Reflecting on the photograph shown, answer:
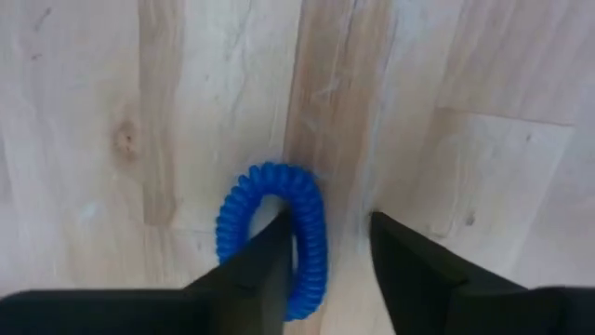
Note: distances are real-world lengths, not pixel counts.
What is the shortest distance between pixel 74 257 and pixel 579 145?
0.553ft

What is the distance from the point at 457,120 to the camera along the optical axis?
0.087m

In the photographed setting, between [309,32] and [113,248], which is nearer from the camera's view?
[309,32]

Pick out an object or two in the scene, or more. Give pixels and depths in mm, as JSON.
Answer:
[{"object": "blue spring keychain", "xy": [296, 234], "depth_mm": 94}]

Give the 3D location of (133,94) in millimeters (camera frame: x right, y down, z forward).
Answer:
(-48, -22, 86)

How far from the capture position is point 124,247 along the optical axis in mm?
104

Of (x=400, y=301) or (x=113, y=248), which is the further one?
(x=113, y=248)

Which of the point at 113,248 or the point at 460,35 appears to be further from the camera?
the point at 113,248

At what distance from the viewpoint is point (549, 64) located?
0.268 feet

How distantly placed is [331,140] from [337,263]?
0.145ft

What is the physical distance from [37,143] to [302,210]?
0.084 metres

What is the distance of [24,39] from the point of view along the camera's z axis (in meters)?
0.081

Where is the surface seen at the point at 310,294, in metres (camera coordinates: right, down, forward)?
(0.004, 0.040, 0.097)

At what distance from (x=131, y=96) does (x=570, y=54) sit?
122 mm

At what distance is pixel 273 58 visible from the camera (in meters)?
0.082

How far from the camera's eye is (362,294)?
0.358 ft

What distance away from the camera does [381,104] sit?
0.282 feet

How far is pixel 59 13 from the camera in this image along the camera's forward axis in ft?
0.259
